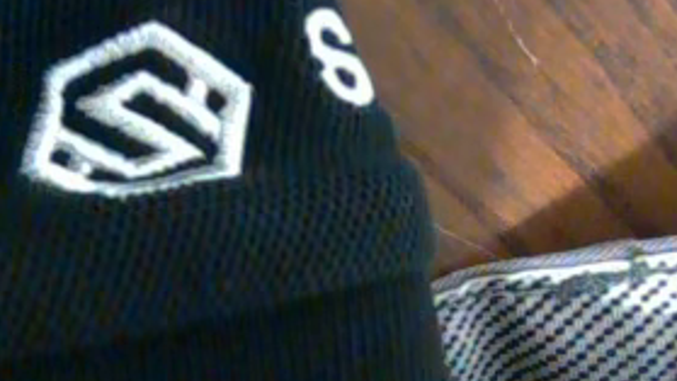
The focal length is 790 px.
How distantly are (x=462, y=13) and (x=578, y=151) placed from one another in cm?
2.6

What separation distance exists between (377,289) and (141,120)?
0.085 ft

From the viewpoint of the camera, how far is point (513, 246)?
10.3 centimetres

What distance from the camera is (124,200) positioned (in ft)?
0.206

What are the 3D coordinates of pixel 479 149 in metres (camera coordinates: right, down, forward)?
(0.016, -0.005, 0.095)

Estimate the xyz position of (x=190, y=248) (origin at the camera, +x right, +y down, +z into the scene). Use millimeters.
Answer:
(-12, 5, 64)

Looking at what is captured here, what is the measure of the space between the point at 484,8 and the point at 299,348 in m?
0.044

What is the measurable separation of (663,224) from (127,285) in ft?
0.262

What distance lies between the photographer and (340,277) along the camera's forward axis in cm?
7.0

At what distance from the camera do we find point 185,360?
0.065m

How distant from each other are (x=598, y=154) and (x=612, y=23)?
16 millimetres

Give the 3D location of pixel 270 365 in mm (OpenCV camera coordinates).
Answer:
(-6, 15, 68)

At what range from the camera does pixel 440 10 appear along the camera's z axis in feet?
0.286

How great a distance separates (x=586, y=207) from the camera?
4.17 inches

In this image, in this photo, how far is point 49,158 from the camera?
0.062m

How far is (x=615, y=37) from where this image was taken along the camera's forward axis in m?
0.099

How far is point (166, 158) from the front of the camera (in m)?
0.066
